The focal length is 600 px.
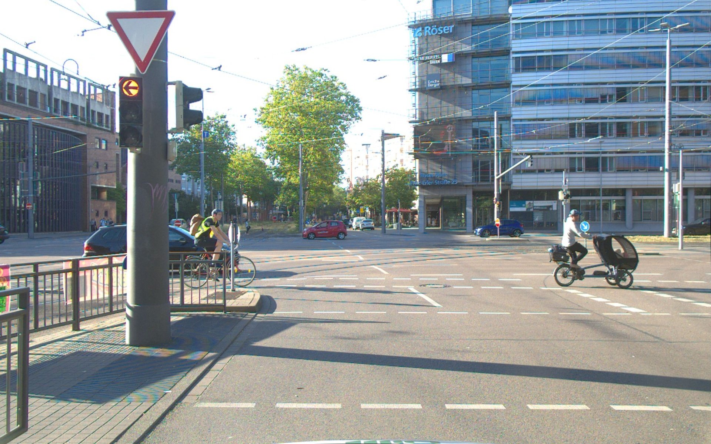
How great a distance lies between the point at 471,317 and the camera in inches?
379

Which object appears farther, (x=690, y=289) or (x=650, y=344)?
(x=690, y=289)

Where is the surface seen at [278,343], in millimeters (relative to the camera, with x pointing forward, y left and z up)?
(7615, 1055, -1515)

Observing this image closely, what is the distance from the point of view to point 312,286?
1408cm

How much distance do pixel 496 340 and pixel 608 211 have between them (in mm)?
57752

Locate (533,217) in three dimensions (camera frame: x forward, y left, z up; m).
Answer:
(62.30, -17.98, 0.08)

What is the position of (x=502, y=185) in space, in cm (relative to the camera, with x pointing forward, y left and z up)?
(6222, -1467, 324)

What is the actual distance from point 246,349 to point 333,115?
60265mm

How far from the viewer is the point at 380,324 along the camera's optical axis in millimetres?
8913

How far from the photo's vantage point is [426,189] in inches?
2546

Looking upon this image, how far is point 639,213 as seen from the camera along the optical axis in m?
60.4

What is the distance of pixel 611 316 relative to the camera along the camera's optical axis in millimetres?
9851

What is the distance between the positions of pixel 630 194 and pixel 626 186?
0.99 m

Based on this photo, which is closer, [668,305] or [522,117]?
[668,305]

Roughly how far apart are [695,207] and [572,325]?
59.6 metres

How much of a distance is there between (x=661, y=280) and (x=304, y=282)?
9.29 m

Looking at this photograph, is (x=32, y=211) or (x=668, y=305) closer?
(x=668, y=305)

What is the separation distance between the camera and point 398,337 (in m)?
7.93

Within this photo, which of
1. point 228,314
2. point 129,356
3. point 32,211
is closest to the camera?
point 129,356

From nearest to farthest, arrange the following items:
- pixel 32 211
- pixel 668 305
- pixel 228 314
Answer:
pixel 228 314 < pixel 668 305 < pixel 32 211

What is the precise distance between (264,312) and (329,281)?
16.3 ft

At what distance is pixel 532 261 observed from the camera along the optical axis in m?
21.5

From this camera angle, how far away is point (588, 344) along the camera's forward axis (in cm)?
758
